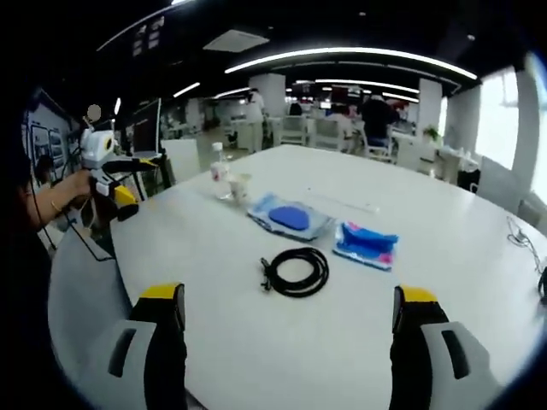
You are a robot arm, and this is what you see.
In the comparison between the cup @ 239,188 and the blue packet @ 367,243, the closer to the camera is the blue packet.
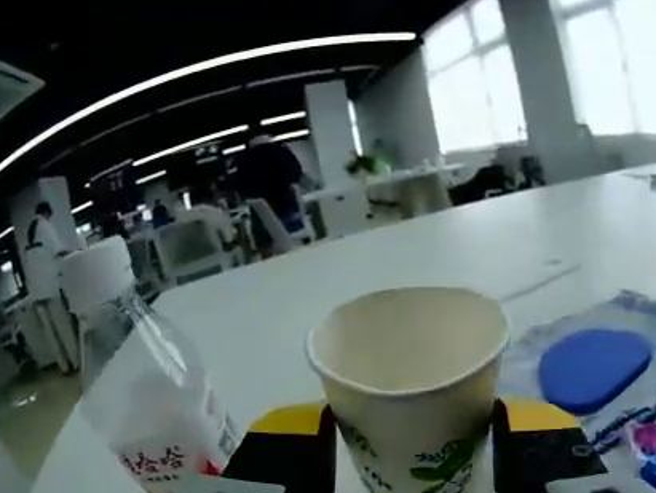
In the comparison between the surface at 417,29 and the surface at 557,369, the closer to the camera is the surface at 557,369.
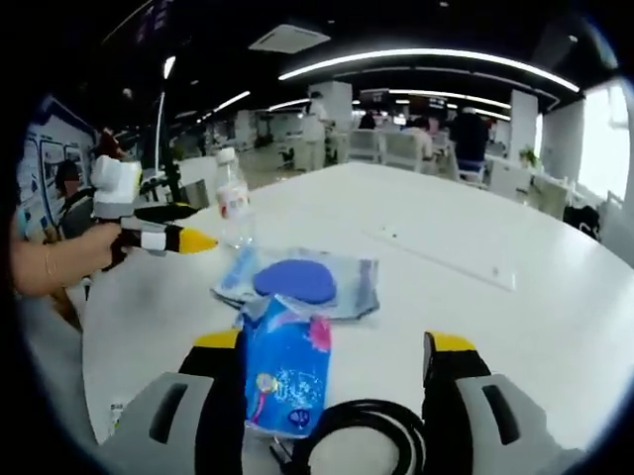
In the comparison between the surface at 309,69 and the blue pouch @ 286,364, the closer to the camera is the blue pouch @ 286,364.
